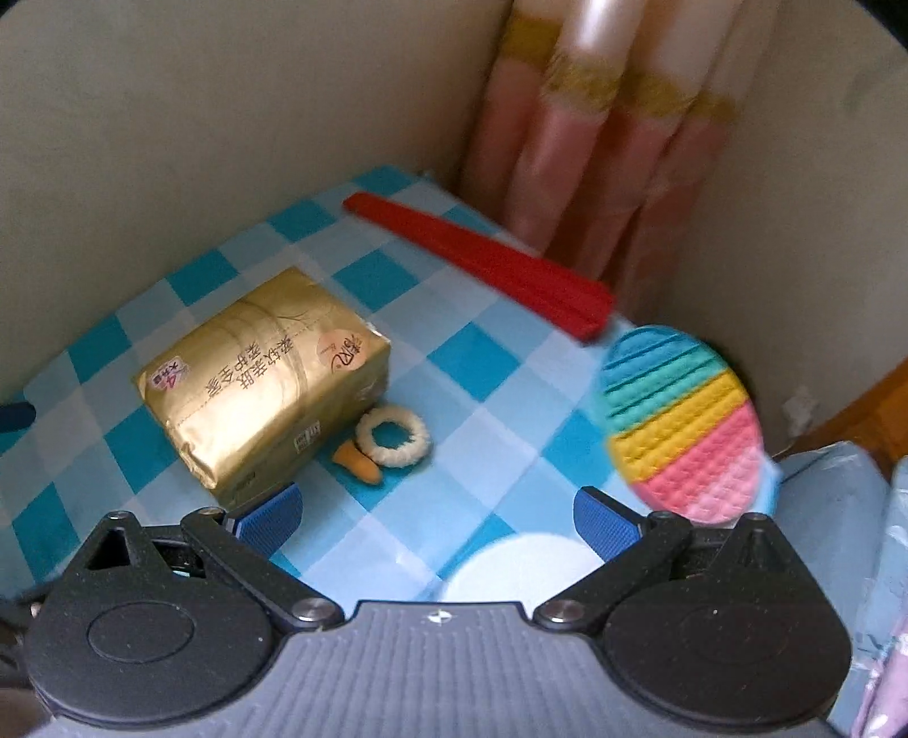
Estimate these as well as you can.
### Tell me if the fluffy cream scrunchie is wider than 3 inches.
no

### For the gold tissue pack and the fluffy cream scrunchie, whose distance to the camera is larger?
the fluffy cream scrunchie

